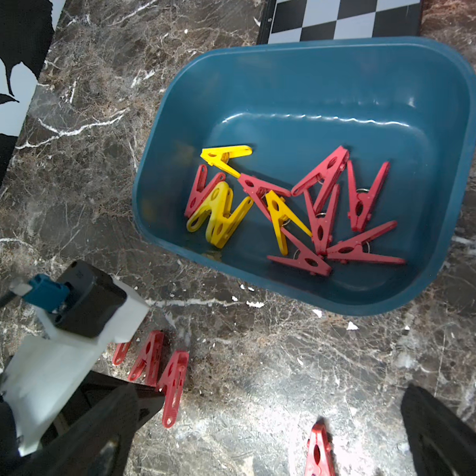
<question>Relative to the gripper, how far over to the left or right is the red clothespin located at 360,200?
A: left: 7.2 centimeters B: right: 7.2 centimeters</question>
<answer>B</answer>
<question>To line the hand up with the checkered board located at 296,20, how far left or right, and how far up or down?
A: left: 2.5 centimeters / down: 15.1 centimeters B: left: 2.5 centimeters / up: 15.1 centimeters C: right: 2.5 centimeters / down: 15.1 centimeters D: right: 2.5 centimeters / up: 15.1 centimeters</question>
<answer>D</answer>
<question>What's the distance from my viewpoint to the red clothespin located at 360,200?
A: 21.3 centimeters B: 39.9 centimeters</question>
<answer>A</answer>
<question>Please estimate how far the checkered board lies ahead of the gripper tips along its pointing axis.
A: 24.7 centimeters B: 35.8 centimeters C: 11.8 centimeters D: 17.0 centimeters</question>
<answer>A</answer>
